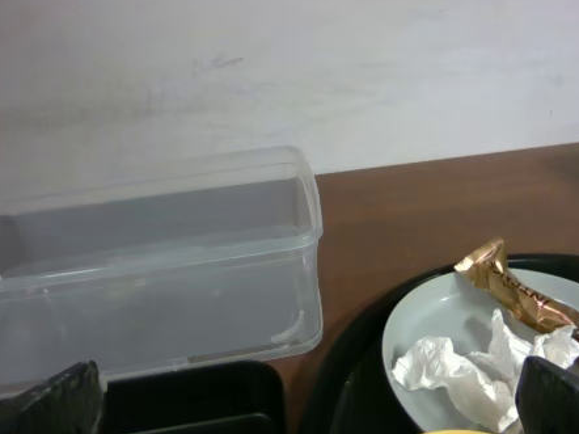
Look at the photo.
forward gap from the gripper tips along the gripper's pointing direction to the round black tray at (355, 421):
11.9 centimeters
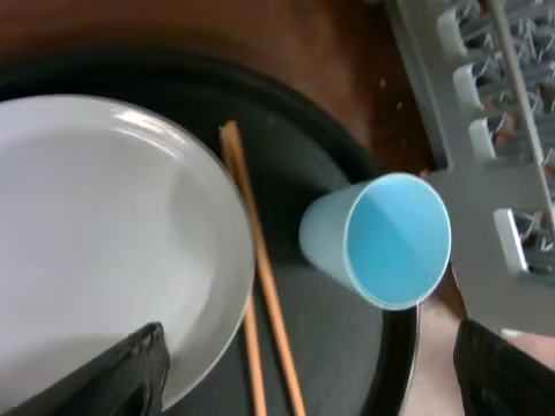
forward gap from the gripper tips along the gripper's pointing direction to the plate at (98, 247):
11.9 centimeters
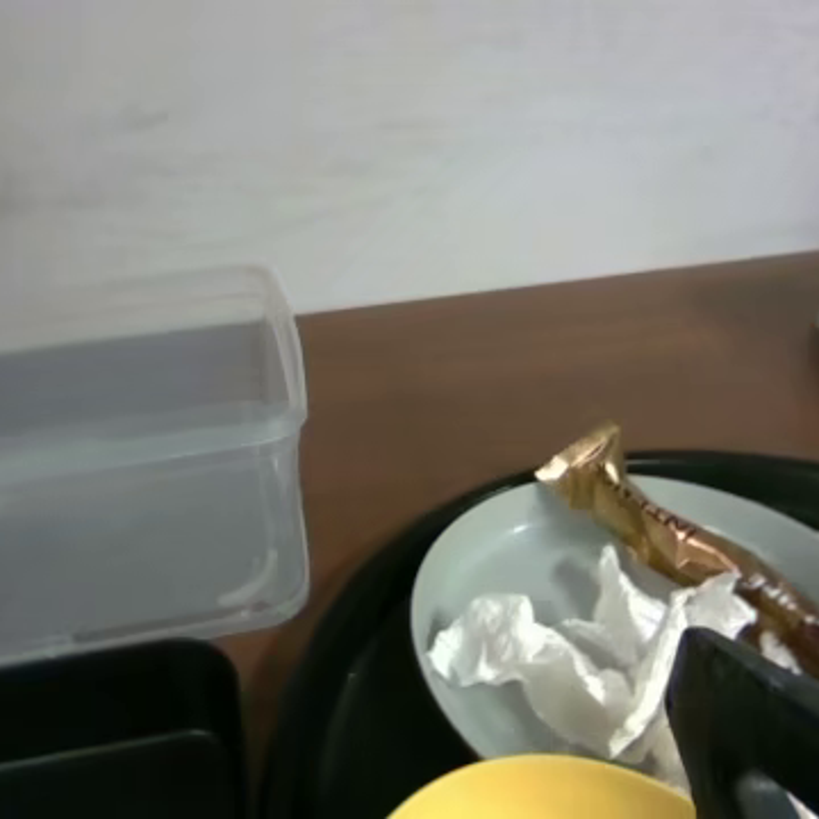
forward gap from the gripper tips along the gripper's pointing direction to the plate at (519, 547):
20.9 centimeters
